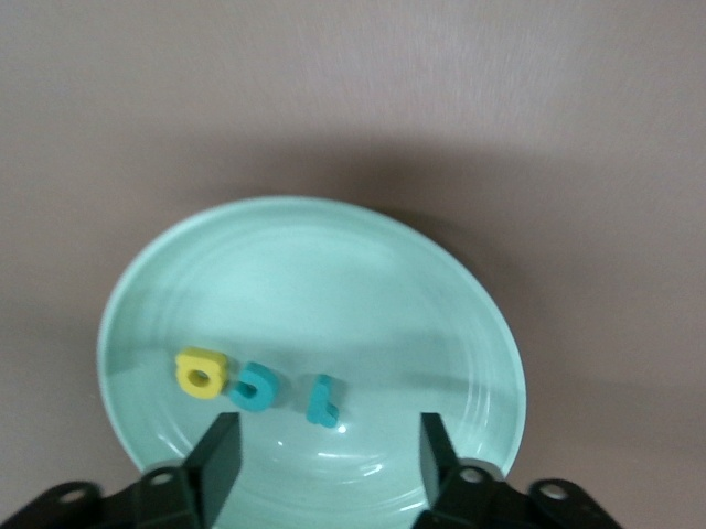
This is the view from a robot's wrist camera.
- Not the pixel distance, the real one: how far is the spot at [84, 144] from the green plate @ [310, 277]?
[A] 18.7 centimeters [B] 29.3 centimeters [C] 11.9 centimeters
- [C] 11.9 centimeters
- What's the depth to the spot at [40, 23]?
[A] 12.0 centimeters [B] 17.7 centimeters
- [B] 17.7 centimeters
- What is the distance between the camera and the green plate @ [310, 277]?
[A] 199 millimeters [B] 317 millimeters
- [A] 199 millimeters
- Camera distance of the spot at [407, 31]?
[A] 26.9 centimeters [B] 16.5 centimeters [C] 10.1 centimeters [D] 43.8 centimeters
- [B] 16.5 centimeters
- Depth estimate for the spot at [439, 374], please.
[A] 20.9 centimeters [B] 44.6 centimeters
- [A] 20.9 centimeters
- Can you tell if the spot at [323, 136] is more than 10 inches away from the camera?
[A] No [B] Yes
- [A] No
